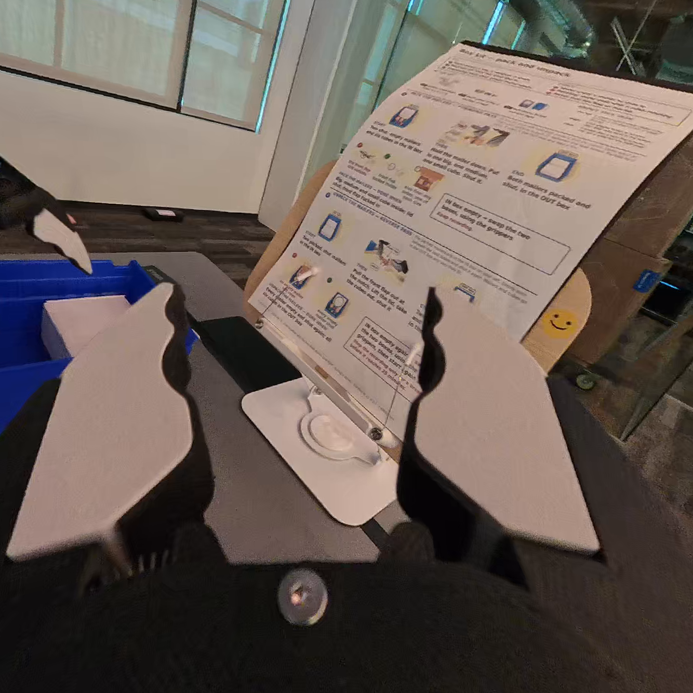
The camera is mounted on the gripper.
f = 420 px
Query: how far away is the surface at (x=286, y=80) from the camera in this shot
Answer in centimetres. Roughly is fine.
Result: 320
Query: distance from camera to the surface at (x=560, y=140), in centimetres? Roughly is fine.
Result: 39
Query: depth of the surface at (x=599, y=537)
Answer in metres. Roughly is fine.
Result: 0.07
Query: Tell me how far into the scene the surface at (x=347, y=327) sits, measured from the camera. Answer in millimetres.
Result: 452
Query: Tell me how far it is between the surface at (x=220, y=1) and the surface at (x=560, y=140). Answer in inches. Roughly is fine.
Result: 129
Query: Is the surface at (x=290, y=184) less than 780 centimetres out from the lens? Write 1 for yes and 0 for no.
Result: 1
